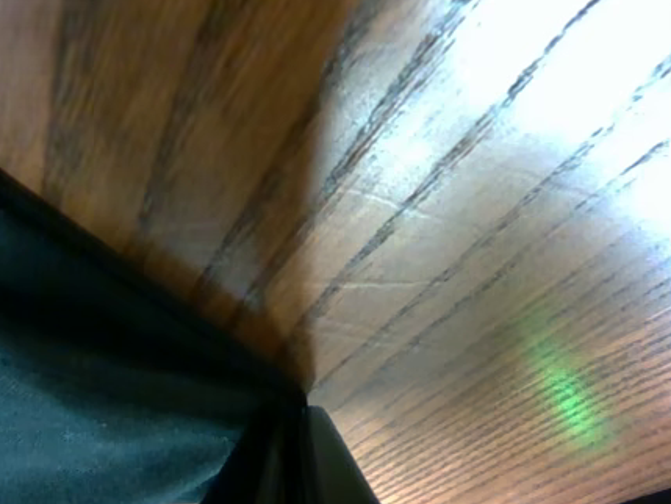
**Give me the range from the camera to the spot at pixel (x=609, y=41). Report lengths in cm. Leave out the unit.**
5.2

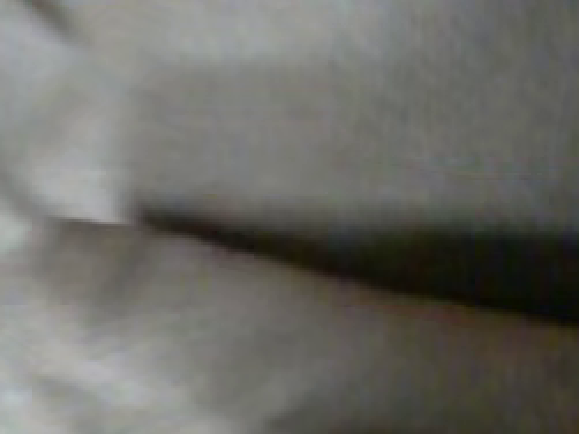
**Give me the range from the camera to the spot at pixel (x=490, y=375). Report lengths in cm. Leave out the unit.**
11.5

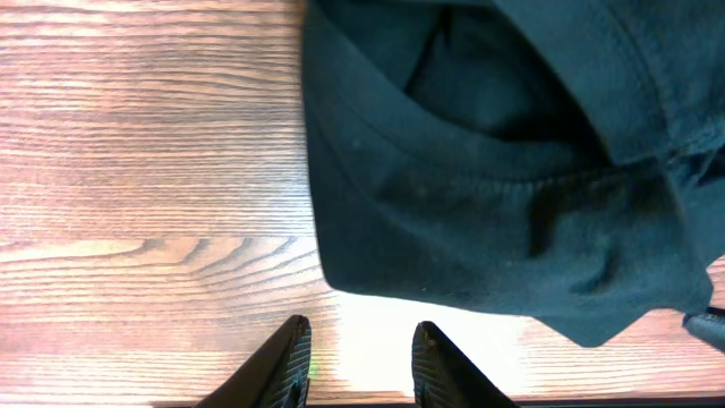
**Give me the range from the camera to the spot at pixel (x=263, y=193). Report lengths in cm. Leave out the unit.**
23.4

